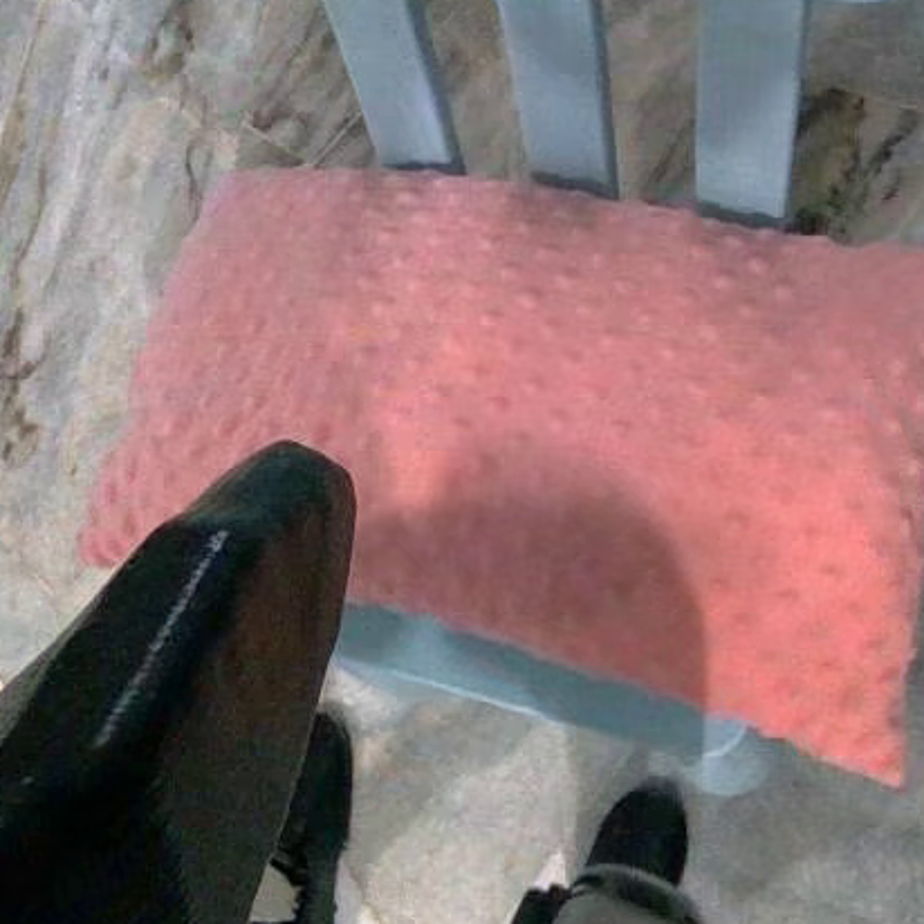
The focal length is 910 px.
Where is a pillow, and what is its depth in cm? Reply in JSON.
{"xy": [552, 447], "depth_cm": 38.7}
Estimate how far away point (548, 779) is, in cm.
69.4
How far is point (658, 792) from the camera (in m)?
0.68
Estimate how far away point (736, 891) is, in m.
0.65
